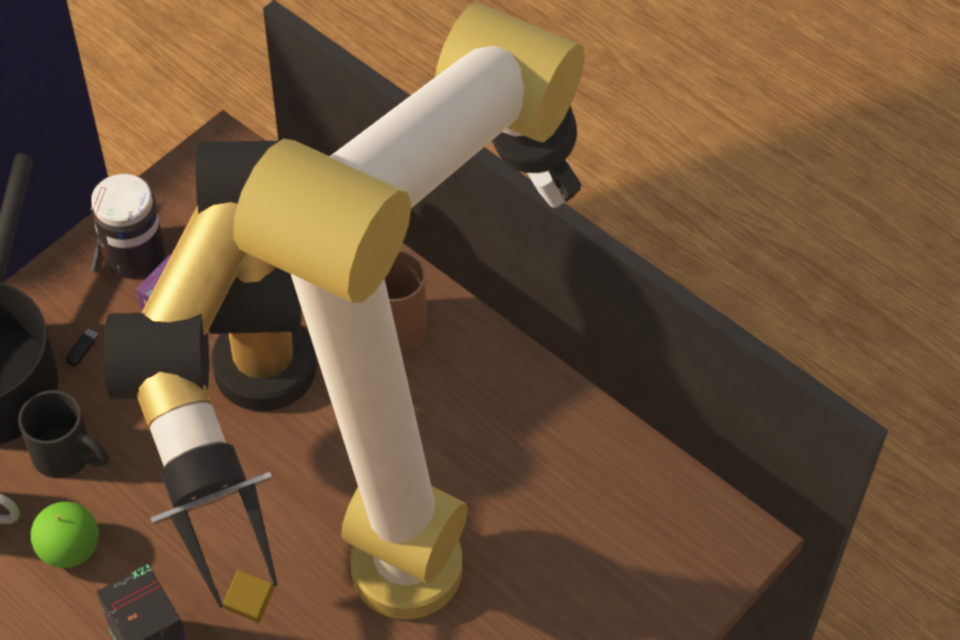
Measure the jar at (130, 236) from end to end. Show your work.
Real size ≈ 13.0 cm
Opposite edges: (115, 175), (140, 276)
Size in the image = √((140 - 115)² + (276 - 175)²) = 104 px
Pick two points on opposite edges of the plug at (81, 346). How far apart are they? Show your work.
Real size ≈ 4.8 cm
Opposite edges: (69, 363), (93, 331)
Size in the image = √((93 - 69)² + (363 - 331)²) = 40 px
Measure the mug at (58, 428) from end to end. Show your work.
Real size ≈ 10.0 cm
Opposite edges: (45, 391), (75, 473)
Size in the image = √((75 - 45)² + (473 - 391)²) = 87 px
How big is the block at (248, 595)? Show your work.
Real size ≈ 4.1 cm
Opposite edges: (240, 615), (256, 577)
Size in the image = √((256 - 240)² + (615 - 577)²) = 41 px
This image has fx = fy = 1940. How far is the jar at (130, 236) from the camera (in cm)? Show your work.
Depth = focal length × real size / size in the image = 1940 × 13.0 / 104 = 242.5 cm
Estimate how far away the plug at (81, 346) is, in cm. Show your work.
Depth = focal length × real size / size in the image = 1940 × 4.8 / 40 = 232.8 cm
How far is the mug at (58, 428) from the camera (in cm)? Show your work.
Depth = focal length × real size / size in the image = 1940 × 10.0 / 87 = 223.0 cm
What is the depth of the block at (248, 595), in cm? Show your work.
Depth = focal length × real size / size in the image = 1940 × 4.1 / 41 = 194.0 cm
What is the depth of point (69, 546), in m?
2.085
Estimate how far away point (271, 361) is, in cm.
220.7
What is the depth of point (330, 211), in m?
1.416
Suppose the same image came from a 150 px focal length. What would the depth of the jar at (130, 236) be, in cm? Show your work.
Depth = focal length × real size / size in the image = 150 × 13.0 / 104 = 18.8 cm
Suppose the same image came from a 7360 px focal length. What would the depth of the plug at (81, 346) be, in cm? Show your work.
Depth = focal length × real size / size in the image = 7360 × 4.8 / 40 = 883.2 cm
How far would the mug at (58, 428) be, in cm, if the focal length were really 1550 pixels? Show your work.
Depth = focal length × real size / size in the image = 1550 × 10.0 / 87 = 178.2 cm
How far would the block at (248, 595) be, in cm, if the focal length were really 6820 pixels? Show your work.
Depth = focal length × real size / size in the image = 6820 × 4.1 / 41 = 682.0 cm
